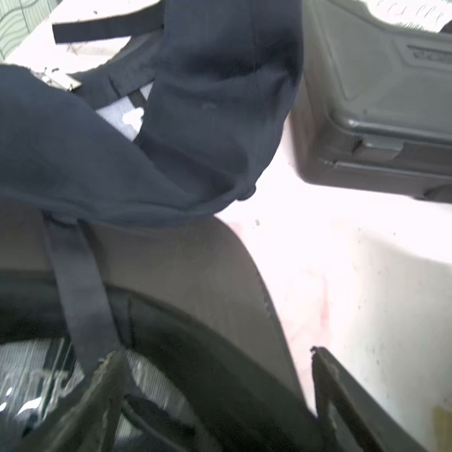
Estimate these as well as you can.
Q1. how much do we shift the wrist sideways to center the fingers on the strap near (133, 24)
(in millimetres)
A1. Left by 69 mm

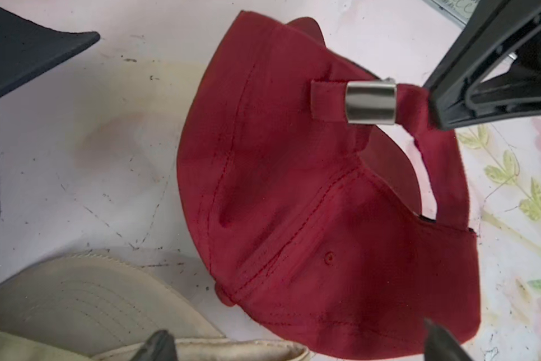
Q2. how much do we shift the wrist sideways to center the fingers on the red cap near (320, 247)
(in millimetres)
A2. Right by 12 mm

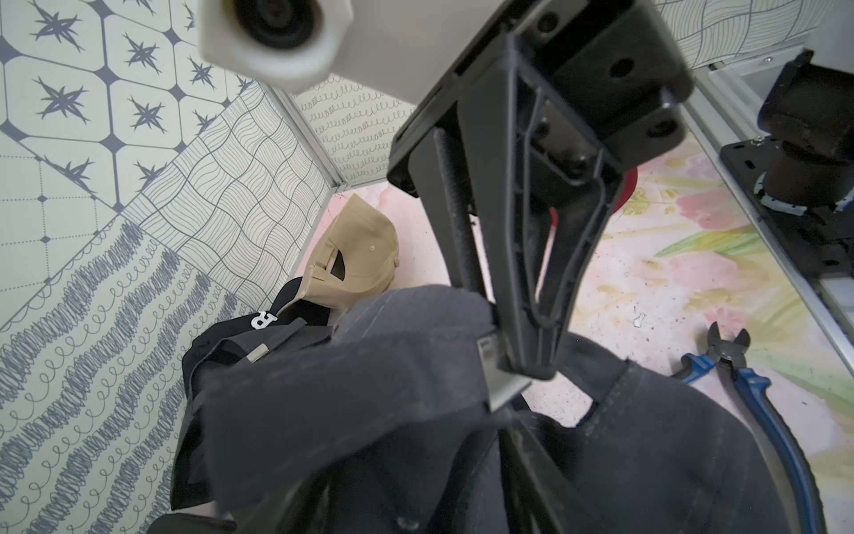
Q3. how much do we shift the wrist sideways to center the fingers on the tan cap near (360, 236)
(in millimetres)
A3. Left by 105 mm

